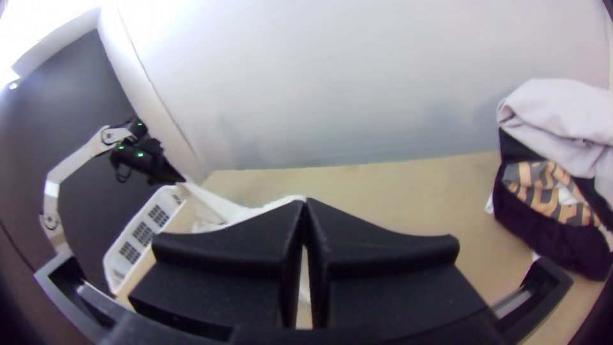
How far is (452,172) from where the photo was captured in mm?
370

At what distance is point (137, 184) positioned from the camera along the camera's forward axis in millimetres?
1284

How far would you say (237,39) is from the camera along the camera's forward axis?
22.94 inches

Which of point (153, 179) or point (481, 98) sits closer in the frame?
point (481, 98)

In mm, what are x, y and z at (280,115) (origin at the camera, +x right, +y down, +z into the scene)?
(-86, -99, 705)

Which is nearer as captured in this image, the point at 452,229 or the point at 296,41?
the point at 452,229

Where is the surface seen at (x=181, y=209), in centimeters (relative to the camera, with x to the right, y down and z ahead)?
(-46.4, 23.4, 69.3)

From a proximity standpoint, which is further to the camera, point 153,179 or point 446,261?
point 153,179

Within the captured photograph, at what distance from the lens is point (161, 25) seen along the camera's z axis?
0.660 metres

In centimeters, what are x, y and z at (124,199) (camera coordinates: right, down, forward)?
(-134.9, 38.7, 116.4)

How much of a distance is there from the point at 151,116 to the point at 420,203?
1.528 meters

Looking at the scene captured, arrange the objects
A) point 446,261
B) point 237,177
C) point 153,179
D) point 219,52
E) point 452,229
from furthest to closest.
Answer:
point 237,177 → point 219,52 → point 153,179 → point 452,229 → point 446,261

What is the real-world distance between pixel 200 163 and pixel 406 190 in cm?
115.8

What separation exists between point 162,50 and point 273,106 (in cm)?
61.0

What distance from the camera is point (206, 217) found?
50.1 centimetres

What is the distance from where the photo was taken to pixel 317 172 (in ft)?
1.861

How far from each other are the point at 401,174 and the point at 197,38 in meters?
0.761

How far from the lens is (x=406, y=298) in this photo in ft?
0.103

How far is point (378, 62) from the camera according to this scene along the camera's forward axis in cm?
47.5

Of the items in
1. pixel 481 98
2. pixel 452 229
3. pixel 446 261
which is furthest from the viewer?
pixel 481 98

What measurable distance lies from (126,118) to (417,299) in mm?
1838

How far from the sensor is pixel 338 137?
0.663 meters

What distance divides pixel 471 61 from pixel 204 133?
1.063 meters
